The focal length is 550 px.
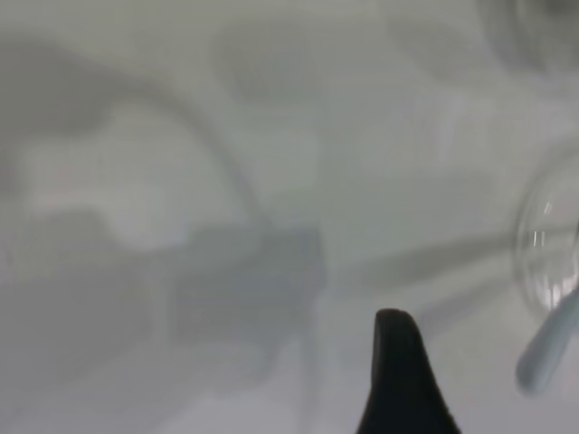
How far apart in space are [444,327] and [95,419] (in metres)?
0.14

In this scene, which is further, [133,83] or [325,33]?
[325,33]

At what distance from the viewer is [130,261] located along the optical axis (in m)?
0.17

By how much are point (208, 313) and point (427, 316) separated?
0.320 feet

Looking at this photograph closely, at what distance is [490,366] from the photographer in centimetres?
25.6

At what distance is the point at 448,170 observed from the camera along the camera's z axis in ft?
0.76

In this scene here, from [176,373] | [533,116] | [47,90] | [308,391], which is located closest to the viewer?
[47,90]

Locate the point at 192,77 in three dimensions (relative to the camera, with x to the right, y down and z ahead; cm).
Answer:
(-3.3, -4.7, 17.7)

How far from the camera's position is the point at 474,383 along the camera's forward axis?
0.827 ft

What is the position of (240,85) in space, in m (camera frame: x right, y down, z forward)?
(-0.019, -0.046, 0.185)

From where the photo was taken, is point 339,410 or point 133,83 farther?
point 339,410

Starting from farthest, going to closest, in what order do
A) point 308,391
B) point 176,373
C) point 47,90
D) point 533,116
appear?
point 533,116
point 308,391
point 176,373
point 47,90

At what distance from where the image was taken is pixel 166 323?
0.593 ft

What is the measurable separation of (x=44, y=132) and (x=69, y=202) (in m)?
0.02

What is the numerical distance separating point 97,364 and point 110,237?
40 millimetres

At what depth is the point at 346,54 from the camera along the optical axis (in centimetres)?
20.3

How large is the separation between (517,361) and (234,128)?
177 mm

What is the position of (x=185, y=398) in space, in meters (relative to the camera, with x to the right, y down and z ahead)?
(-0.037, 0.059, 0.186)

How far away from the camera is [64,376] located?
167 mm

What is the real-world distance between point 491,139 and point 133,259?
0.520 ft

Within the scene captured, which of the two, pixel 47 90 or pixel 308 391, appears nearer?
pixel 47 90

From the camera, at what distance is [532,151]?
0.831 ft

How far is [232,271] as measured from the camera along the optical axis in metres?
0.19
